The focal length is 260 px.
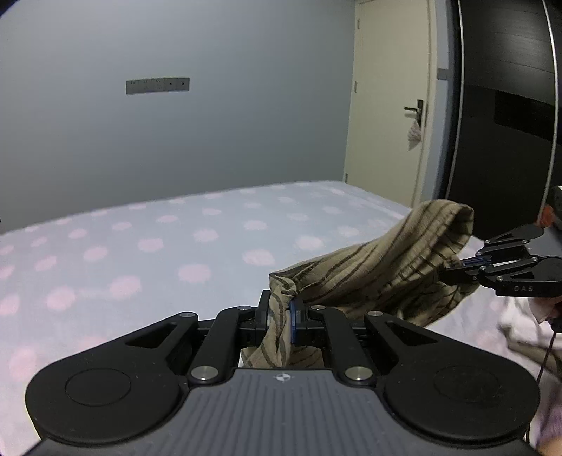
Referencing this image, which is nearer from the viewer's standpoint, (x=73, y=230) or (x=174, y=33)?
(x=73, y=230)

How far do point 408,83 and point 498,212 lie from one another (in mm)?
1104

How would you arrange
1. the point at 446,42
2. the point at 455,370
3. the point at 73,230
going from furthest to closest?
1. the point at 446,42
2. the point at 73,230
3. the point at 455,370

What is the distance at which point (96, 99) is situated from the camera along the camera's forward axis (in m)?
1.093

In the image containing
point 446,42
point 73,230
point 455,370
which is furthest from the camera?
point 446,42

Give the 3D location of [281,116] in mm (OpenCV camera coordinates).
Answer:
(-19, -881, 1775)

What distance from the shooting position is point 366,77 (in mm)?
1813

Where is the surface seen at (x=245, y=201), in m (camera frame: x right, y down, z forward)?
(-0.135, -0.125, 0.902)

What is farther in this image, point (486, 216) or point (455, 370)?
point (486, 216)

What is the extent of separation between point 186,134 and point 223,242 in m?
1.193

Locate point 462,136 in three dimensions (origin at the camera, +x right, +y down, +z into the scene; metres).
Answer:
(1.185, -0.672, 1.347)

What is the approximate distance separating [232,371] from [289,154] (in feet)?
6.496

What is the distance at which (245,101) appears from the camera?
159.8 cm

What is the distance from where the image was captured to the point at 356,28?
1701 mm

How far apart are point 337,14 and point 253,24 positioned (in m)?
0.809

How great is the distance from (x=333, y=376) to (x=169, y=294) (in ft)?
1.407

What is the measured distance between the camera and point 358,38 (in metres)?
1.729

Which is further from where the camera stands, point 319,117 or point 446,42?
point 319,117

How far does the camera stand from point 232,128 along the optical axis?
1.628 meters

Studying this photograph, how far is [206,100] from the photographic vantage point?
1468 millimetres

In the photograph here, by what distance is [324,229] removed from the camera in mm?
721

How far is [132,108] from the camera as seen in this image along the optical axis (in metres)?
1.246

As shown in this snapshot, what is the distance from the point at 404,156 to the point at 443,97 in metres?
0.558
